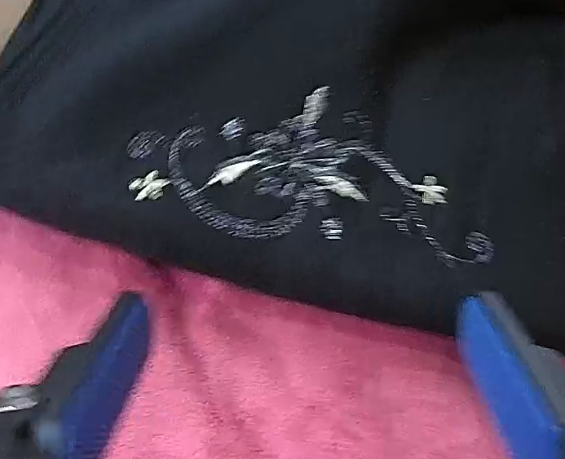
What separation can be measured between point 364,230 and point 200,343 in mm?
77

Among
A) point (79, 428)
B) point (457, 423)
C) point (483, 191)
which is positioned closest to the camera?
point (79, 428)

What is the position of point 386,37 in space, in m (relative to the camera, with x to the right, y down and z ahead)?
(0.051, -0.093, 0.229)

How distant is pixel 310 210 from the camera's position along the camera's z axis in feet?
0.644

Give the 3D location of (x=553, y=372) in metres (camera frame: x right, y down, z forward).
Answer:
(0.047, 0.027, 0.078)

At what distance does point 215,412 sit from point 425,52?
0.639 feet

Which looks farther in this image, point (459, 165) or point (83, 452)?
point (459, 165)

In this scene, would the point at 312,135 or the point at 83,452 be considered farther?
the point at 312,135

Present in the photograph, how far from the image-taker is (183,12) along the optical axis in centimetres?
22.5

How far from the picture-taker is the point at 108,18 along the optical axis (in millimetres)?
227

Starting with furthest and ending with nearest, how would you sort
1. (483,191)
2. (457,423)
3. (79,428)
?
(483,191) → (457,423) → (79,428)

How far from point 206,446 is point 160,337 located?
0.042 m

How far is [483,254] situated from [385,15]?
126 mm

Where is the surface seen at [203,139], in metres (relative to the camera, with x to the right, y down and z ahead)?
(-0.032, -0.036, 0.201)

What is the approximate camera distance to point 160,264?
0.189 m

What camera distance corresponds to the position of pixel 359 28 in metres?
0.226

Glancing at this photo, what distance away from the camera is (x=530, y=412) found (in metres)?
0.075

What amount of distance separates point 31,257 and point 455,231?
0.173m

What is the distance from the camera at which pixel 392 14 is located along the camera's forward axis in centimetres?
23.1

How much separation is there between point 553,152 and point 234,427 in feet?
0.654

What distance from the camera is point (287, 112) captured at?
21.1cm

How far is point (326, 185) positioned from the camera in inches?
7.96

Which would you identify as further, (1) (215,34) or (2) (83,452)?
(1) (215,34)
